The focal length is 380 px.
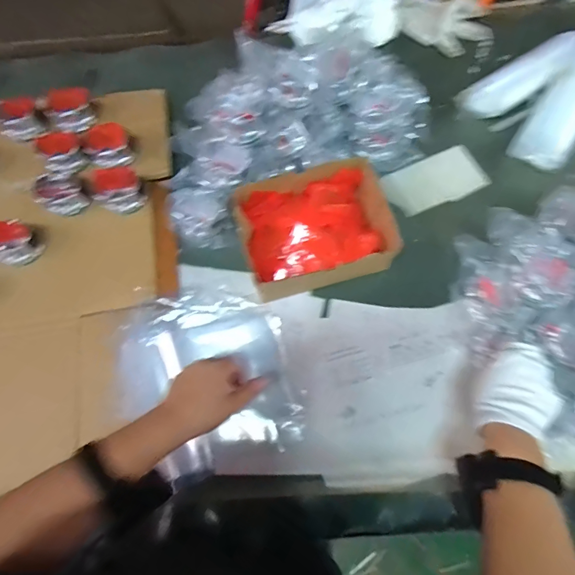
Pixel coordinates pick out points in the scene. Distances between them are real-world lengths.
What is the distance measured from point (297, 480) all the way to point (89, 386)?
31.6 cm

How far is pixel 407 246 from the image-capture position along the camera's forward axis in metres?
0.59

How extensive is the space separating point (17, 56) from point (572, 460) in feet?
3.52

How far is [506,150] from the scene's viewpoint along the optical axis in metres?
0.64

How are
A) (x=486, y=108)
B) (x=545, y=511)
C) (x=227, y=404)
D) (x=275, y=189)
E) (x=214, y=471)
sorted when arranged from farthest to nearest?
1. (x=486, y=108)
2. (x=275, y=189)
3. (x=214, y=471)
4. (x=227, y=404)
5. (x=545, y=511)

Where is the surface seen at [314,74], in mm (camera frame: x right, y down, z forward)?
(37, -293, 526)

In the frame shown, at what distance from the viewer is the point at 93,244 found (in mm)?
650

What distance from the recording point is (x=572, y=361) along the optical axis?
0.48 m

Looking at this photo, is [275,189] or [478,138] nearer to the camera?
[275,189]

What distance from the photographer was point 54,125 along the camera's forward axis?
64.4cm

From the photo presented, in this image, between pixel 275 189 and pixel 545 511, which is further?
pixel 275 189

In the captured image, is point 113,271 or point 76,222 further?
point 113,271

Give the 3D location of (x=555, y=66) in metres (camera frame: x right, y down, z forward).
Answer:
(0.423, -0.349, 0.605)

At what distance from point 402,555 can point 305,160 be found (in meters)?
1.19

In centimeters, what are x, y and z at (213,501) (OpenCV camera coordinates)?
(-9.4, 27.3, 48.9)

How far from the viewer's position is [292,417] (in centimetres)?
52.2

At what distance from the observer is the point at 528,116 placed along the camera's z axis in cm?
62.3

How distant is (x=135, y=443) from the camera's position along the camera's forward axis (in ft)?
1.24

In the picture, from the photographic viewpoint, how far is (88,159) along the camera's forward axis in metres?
0.61

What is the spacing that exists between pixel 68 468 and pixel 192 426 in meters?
0.12

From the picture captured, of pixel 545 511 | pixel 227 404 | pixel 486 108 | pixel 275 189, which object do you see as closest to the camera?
pixel 545 511

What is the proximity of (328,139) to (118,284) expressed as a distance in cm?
45.9

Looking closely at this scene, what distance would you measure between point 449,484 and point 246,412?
0.27m
